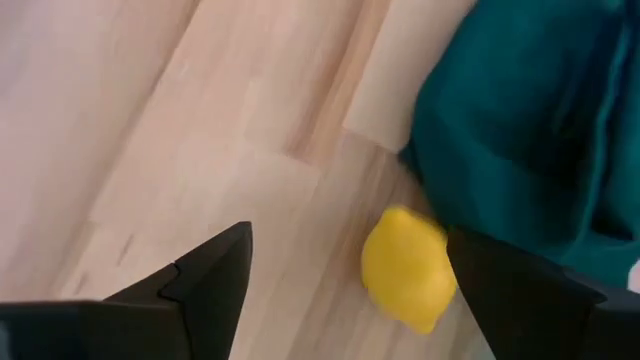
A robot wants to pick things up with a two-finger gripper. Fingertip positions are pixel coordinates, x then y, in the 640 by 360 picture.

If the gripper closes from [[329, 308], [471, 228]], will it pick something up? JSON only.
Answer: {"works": false, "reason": "blocked"}

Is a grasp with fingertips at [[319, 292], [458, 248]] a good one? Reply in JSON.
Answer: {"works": false, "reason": "blocked"}

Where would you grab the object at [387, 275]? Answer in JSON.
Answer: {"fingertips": [[375, 194], [410, 345]]}

